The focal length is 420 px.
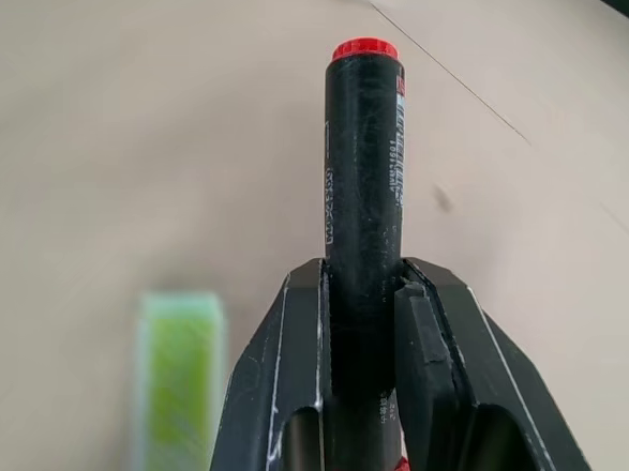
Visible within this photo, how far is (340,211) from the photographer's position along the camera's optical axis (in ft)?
0.286

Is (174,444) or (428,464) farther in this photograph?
(174,444)

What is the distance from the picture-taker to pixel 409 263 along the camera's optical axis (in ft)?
0.299

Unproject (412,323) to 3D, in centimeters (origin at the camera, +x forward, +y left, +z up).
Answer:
(6.8, -1.6, -1.4)

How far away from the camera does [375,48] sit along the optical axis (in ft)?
0.282

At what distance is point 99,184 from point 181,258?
39mm

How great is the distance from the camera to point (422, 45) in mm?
218

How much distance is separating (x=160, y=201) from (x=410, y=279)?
97 mm

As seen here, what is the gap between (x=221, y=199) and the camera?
151 millimetres

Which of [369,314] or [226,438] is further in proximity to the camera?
[369,314]

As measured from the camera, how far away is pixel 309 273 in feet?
0.279

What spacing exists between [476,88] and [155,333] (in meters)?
0.192

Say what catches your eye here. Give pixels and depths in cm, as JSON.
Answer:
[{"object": "red cap", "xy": [365, 48], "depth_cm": 8.6}]

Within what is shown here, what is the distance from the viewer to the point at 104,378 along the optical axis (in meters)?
0.122

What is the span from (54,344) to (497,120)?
21.2cm

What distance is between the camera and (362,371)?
0.272 ft

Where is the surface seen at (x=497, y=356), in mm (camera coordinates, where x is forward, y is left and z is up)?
(61, -27, -18)

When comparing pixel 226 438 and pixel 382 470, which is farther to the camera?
pixel 382 470
